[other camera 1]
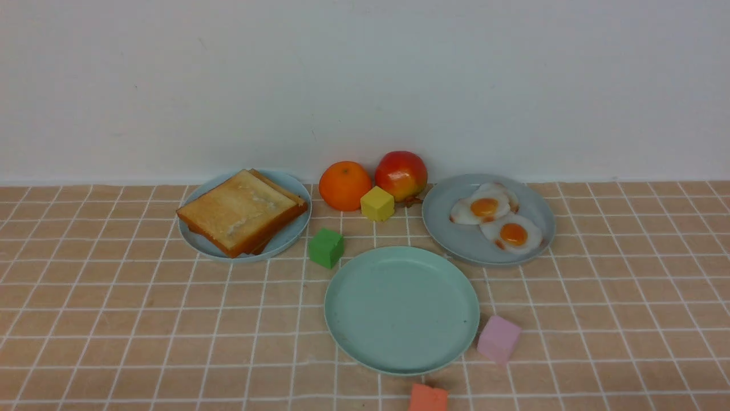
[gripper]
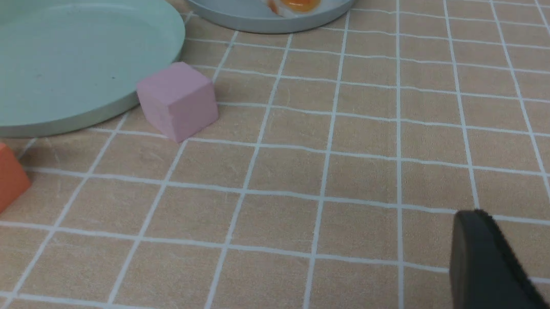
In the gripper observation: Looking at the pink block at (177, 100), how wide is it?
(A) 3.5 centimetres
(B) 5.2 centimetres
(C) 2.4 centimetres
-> B
